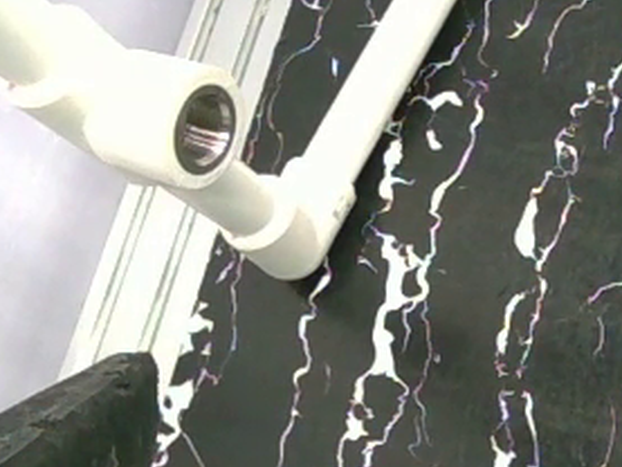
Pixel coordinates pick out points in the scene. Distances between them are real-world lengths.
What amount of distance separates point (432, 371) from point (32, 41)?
20.4cm

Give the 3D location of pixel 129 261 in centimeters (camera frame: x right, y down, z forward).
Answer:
(-8.8, 1.4, 50.3)

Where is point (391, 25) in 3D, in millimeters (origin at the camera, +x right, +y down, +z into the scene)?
(38, -93, 439)

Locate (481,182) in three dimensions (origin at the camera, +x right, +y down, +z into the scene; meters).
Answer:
(0.076, -0.022, 0.419)

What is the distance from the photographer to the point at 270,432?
0.417 meters

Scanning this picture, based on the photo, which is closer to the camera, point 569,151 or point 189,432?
point 569,151

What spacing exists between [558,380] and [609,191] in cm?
8.2

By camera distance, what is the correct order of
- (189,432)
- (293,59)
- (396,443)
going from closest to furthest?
(396,443)
(189,432)
(293,59)

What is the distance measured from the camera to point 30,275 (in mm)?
503

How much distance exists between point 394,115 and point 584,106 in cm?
8.9

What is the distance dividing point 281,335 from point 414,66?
135 mm

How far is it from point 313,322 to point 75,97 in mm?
173

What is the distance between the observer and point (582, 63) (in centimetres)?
42.0

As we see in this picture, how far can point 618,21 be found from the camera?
41.9 centimetres

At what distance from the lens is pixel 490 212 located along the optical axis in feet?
1.349

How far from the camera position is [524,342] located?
0.383m

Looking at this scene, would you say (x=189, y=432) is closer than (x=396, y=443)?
No

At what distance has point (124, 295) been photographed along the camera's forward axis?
19.52 inches

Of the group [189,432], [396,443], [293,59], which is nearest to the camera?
[396,443]

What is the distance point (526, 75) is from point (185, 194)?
171 millimetres

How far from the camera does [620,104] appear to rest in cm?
40.4

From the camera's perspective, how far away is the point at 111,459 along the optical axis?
0.137 meters
